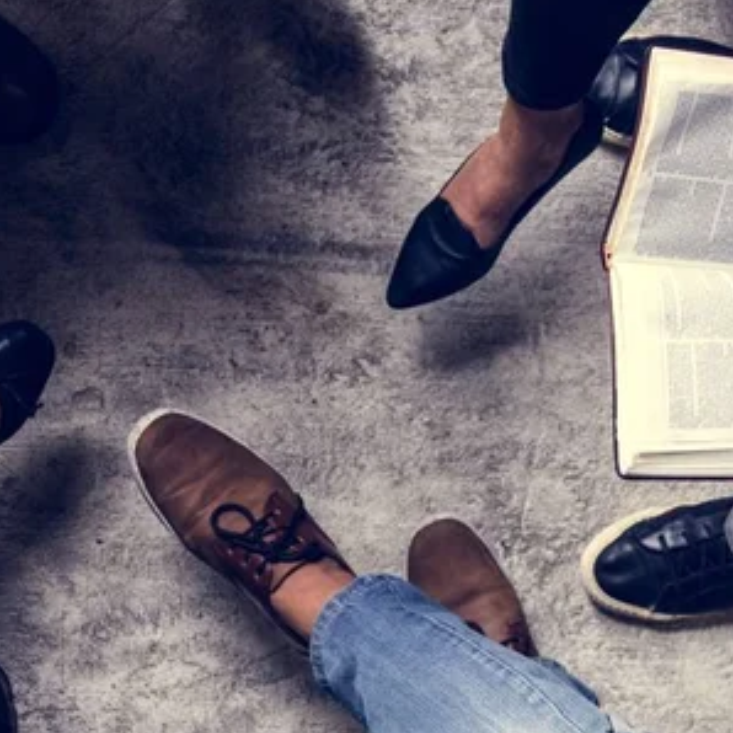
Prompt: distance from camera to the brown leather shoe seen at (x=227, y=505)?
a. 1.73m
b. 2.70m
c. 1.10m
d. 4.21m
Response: a

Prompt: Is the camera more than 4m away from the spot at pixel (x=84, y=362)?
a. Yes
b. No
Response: b

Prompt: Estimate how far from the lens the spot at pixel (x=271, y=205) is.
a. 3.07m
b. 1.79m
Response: b

